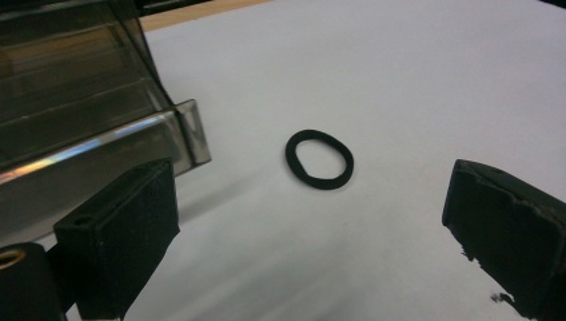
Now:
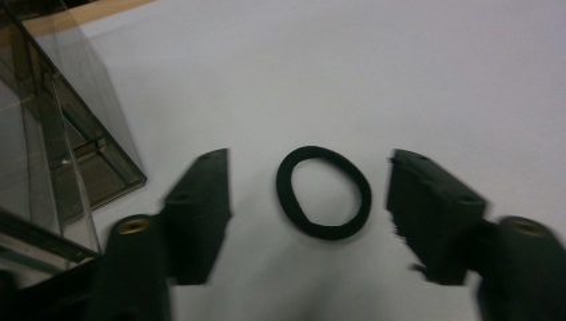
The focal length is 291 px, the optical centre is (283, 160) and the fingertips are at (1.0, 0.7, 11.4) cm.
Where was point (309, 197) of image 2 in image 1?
[309, 163]
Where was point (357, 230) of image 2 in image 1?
[344, 183]
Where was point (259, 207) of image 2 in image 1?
[273, 171]
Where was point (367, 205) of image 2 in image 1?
[351, 167]
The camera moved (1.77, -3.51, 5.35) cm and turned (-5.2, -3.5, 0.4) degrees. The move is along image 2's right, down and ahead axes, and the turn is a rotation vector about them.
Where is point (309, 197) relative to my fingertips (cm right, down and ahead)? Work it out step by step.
In image 1: (309, 163)
Lens distortion: small
Without the rotation = (309, 163) rotated by (5.2, 3.5, -0.4) degrees = (327, 136)
Parallax in y = 136 - 197 = -61 px
Pixels from centre = 136 - 160 = -24 px
Depth = (focal length × move down - pixels from centre × move ahead) / parallax = (291 × (-3.51) - (-24) × 5.35) / (-61) = (-1021.41 - (-128.4)) / (-61) = -893.01 / (-61) = 14.6 cm
Right of the camera = (x - centre x) × depth / focal length = (309 - 283) × 14.6 / 291 = 1.3 cm
Down from the camera = (y - centre y) × depth / focal length = (197 - 160) × 14.6 / 291 = 1.9 cm
From the fingertips = (right, down, depth) - fingertips = (1.3, 1.9, 14.6) - (1.0, 0.7, 11.4) = (0.3, 1.2, 3.2) cm
Between the fingers? no
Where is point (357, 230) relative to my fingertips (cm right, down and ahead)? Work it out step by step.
In image 1: (344, 183)
Lens distortion: small
Without the rotation = (344, 183) rotated by (5.2, 3.5, -0.4) degrees = (363, 156)
Parallax in y = 156 - 230 = -74 px
Pixels from centre = 156 - 160 = -4 px
Depth = (focal length × move down - pixels from centre × move ahead) / parallax = (291 × (-3.51) - (-4) × 5.35) / (-74) = (-1021.41 - (-21.4)) / (-74) = -1000.01 / (-74) = 13.5 cm
Right of the camera = (x - centre x) × depth / focal length = (357 - 283) × 13.5 / 291 = 3.4 cm
Down from the camera = (y - centre y) × depth / focal length = (230 - 160) × 13.5 / 291 = 3.2 cm
From the fingertips = (right, down, depth) - fingertips = (3.4, 3.2, 13.5) - (1.0, 0.7, 11.4) = (2.4, 2.5, 2.1) cm
Between the fingers? no
